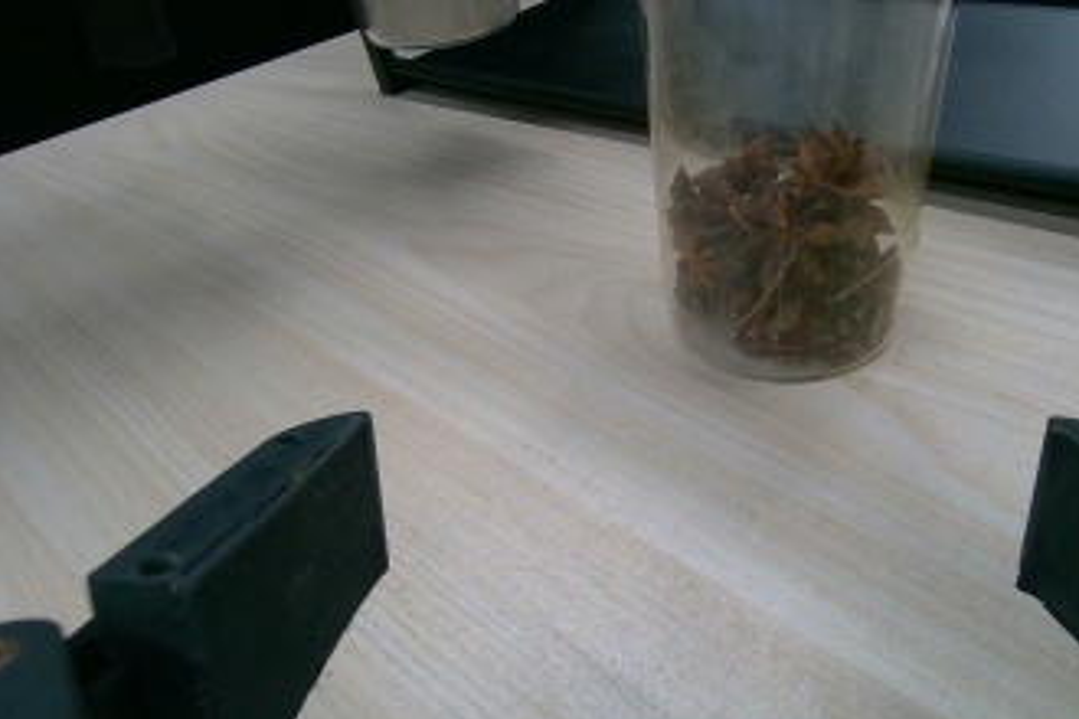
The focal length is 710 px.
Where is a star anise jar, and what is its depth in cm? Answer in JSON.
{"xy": [796, 83], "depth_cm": 14.0}
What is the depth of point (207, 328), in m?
0.227
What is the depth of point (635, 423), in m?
0.177
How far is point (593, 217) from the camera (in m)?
0.256
